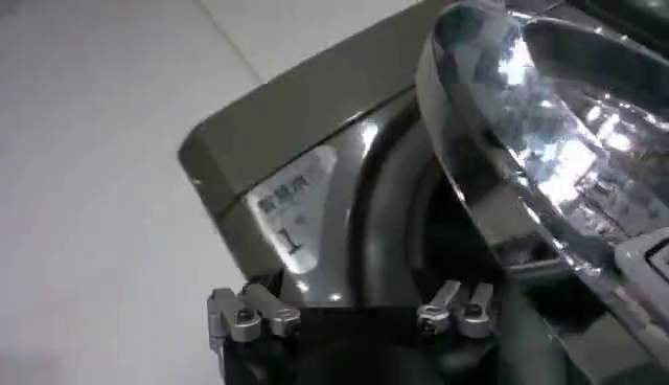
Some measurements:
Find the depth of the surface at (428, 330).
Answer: 26.8 centimeters
